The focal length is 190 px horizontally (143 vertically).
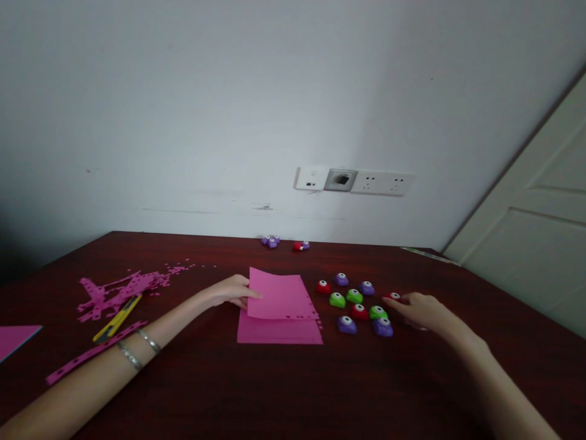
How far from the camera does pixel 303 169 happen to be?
0.573 metres

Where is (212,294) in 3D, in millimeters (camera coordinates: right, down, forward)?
(-145, 174, 318)

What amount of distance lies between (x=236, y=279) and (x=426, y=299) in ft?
1.174

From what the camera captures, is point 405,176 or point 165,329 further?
point 405,176

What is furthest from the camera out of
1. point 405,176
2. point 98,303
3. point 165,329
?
point 405,176

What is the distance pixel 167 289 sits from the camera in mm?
410

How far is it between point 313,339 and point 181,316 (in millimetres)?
239

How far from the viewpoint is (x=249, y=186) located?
1.967 feet

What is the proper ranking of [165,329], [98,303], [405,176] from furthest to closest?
[405,176]
[98,303]
[165,329]

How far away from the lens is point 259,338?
33.3 centimetres

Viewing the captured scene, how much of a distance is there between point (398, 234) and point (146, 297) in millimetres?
795

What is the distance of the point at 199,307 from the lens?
302 millimetres

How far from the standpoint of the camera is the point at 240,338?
12.84 inches

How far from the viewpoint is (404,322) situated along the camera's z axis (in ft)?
1.412

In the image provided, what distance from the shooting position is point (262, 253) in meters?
0.622

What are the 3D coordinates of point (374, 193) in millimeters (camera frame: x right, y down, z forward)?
(248, -113, 653)

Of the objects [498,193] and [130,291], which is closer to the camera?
[130,291]

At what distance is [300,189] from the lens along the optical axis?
0.607 meters

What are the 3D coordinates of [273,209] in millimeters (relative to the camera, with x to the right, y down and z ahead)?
(-71, -47, 639)

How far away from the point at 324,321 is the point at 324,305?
46 millimetres

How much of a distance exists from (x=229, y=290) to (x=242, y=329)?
3.74 inches

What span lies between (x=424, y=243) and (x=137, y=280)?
930 millimetres

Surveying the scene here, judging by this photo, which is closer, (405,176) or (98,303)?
(98,303)
